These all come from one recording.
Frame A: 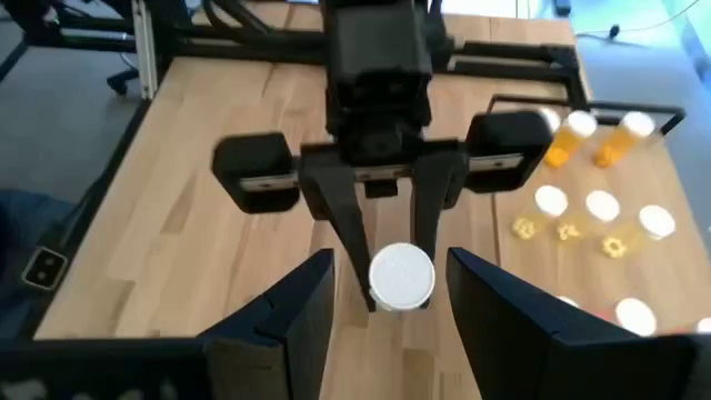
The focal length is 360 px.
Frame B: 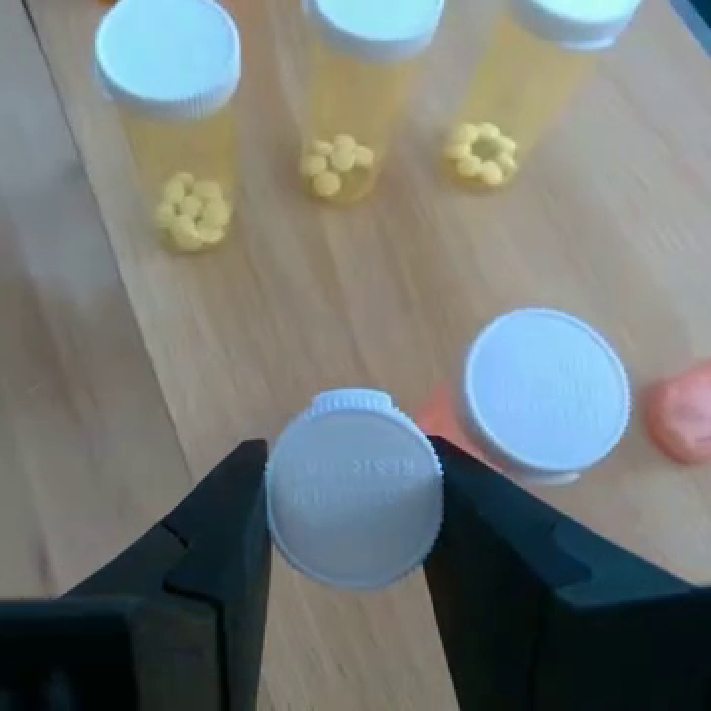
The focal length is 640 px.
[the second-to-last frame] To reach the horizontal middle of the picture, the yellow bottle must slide left.
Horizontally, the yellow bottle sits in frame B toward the left.
